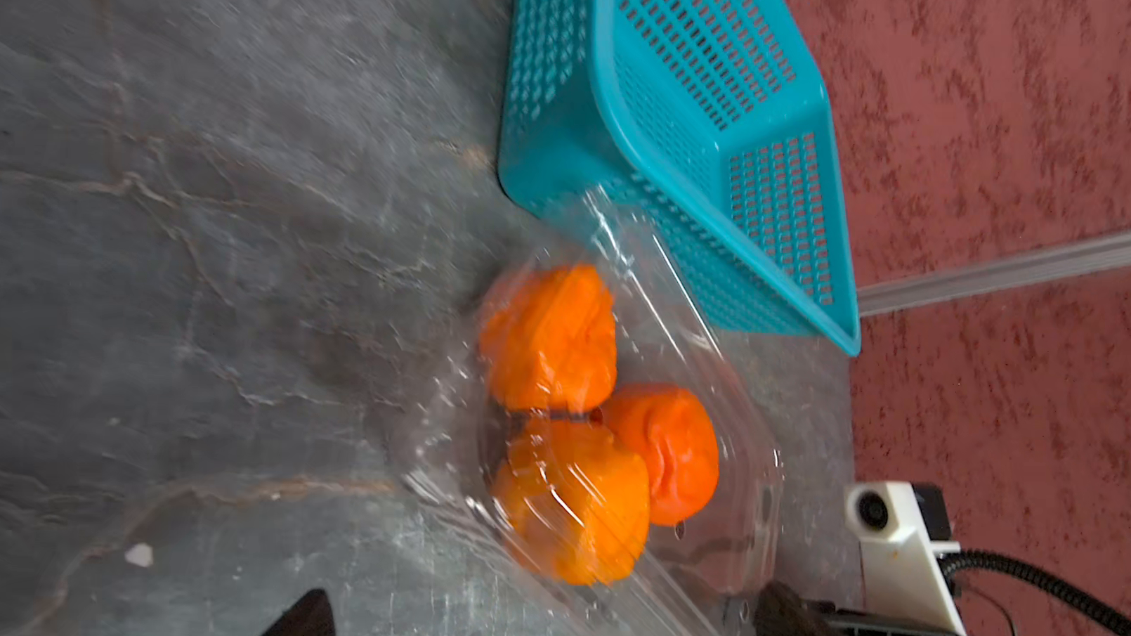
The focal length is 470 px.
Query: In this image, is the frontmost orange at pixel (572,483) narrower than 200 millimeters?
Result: Yep.
